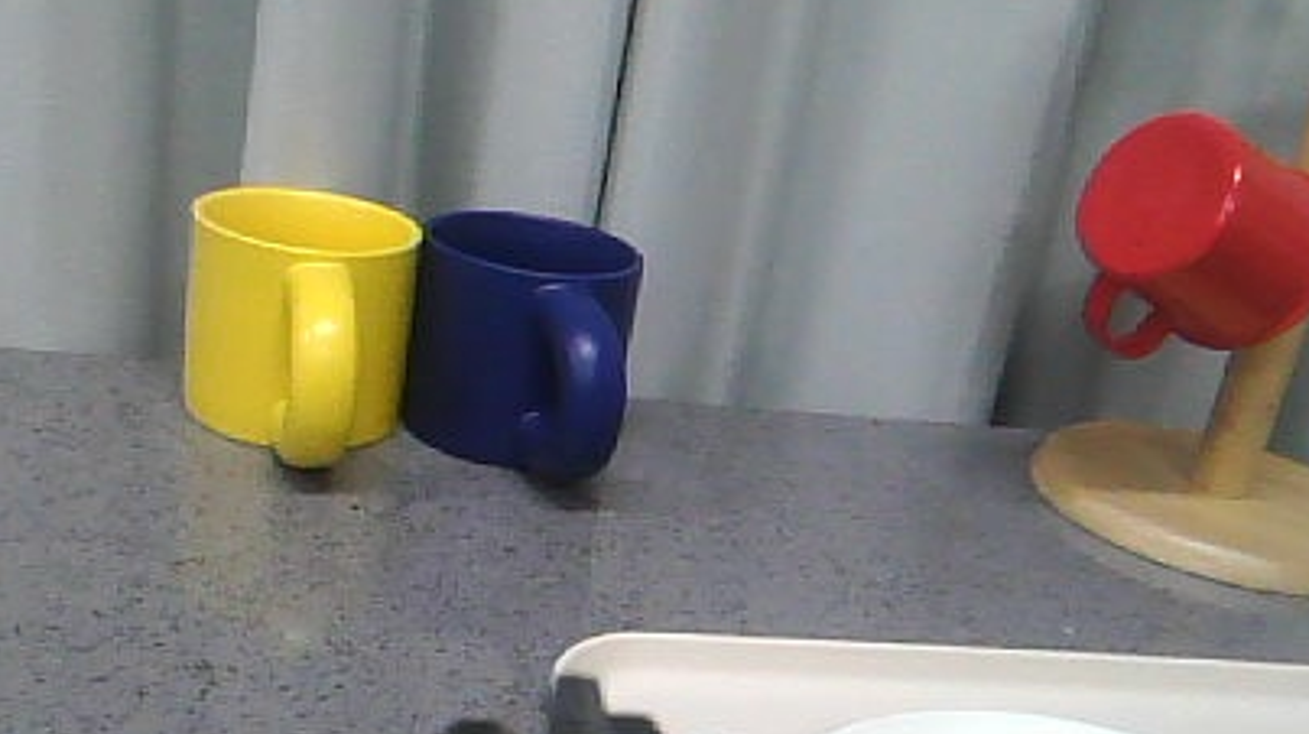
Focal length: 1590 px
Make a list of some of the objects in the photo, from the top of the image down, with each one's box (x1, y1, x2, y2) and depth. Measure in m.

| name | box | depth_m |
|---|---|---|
| yellow mug | [185, 185, 422, 468] | 0.572 |
| dark blue mug | [403, 211, 643, 484] | 0.600 |

